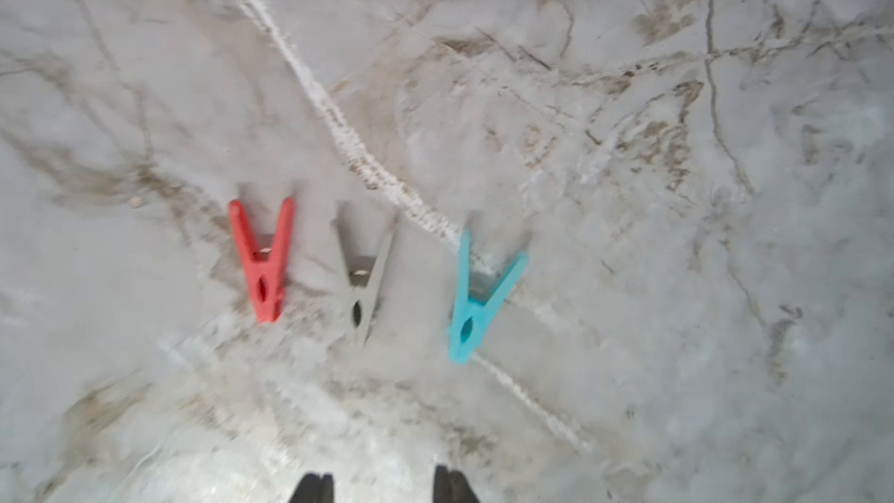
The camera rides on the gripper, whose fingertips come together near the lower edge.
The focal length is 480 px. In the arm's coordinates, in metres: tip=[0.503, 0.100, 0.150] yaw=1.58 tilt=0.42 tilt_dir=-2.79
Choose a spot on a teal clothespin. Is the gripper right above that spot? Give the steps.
Teal clothespin: at (473, 313)
Going straight down, the gripper lands at: (430, 315)
Gap right in the image ≈ 0.019 m
Gap up in the image ≈ 0.005 m
Image right, in the arm's axes = (cos(yaw), sin(yaw)) = (cos(1.58), sin(1.58)) = (-0.009, 1.000)
Image up, in the arm's axes = (-sin(yaw), cos(yaw)) = (-1.000, -0.009)
Move = gap right · image right + gap up · image up = 0.019 · (-0.009, 1.000) + 0.005 · (-1.000, -0.009) = (-0.005, 0.019) m
Target = tip + move = (0.503, 0.100) + (-0.005, 0.019) = (0.498, 0.119) m
Length of the move = √((-0.005)² + 0.019²) = 0.01965 m
Lined up (within 0.02 m)? 0.01965 < 0.02, so yes
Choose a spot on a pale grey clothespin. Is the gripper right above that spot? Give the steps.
Pale grey clothespin: at (358, 298)
Going straight down, the gripper lands at: (430, 315)
Gap right in the image ≈ -0.032 m
Gap up in the image ≈ 0.009 m
Image right, in the arm's axes = (cos(yaw), sin(yaw)) = (cos(1.58), sin(1.58)) = (-0.009, 1.000)
Image up, in the arm's axes = (-sin(yaw), cos(yaw)) = (-1.000, -0.009)
Move = gap right · image right + gap up · image up = -0.032 · (-0.009, 1.000) + 0.009 · (-1.000, -0.009) = (-0.009, -0.032) m
Target = tip + move = (0.503, 0.100) + (-0.009, -0.032) = (0.494, 0.068) m
Length of the move = √((-0.009)² + (-0.032)²) = 0.033 m
Lined up (within 0.02 m)? 0.033 ≥ 0.02, so no
